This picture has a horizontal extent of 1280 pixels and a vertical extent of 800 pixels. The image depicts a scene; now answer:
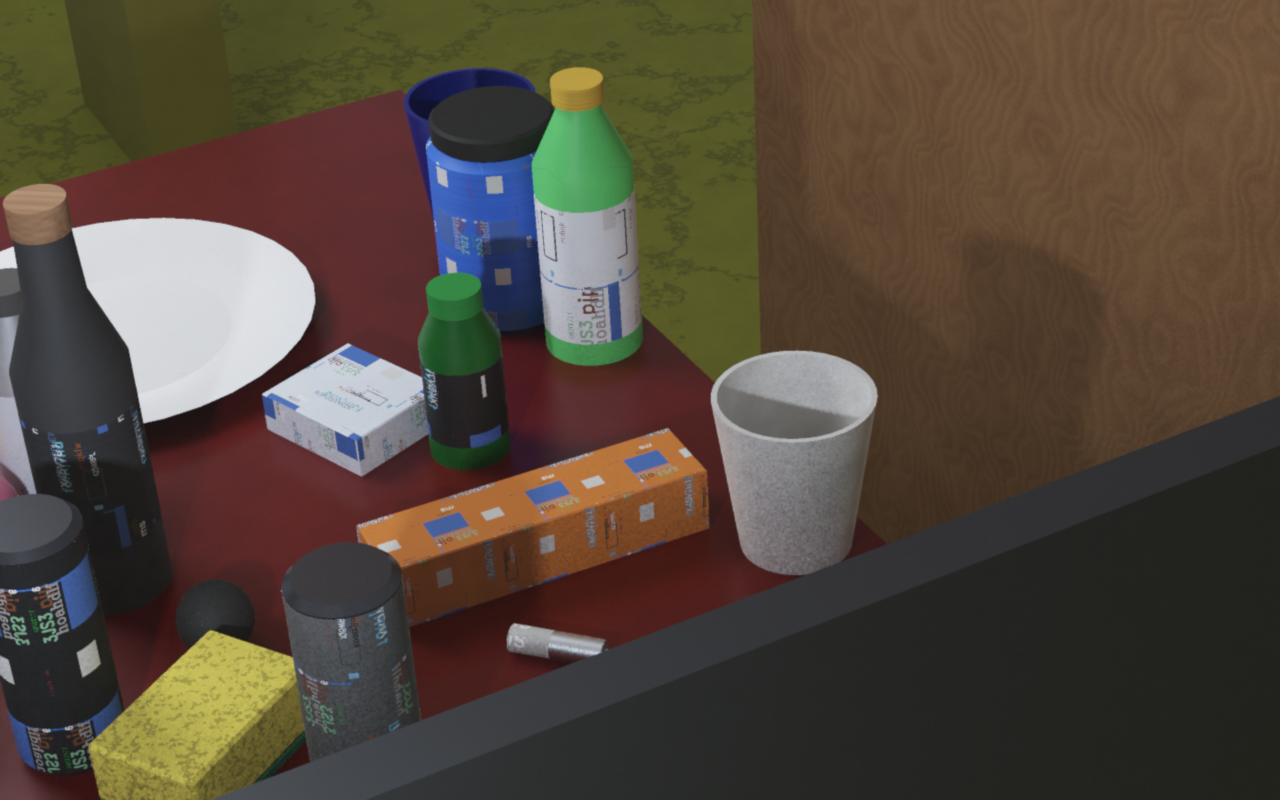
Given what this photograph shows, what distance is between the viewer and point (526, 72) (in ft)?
10.552

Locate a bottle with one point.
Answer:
[82,405]

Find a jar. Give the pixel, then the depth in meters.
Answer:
(490, 196), 1.406 meters

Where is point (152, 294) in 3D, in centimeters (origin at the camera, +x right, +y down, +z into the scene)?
(-30.9, -6.7, 151.8)

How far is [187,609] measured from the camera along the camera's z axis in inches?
47.12

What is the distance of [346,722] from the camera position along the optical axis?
1063 mm

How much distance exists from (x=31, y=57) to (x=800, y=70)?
1.787 m

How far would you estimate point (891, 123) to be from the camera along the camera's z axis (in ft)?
5.742

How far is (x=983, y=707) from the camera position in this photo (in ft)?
2.260

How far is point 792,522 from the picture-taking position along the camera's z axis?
122.6 centimetres

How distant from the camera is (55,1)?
3492mm

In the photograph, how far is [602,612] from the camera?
1233 millimetres

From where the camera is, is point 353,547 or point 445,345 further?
point 445,345

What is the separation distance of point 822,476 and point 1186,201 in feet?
1.259

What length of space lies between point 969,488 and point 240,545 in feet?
2.274

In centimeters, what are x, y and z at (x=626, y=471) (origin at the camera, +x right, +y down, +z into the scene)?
(-0.7, 3.8, 126.9)

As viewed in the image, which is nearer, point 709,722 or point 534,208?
point 709,722

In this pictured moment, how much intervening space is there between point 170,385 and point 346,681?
426 millimetres

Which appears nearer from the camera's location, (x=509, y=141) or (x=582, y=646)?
(x=582, y=646)
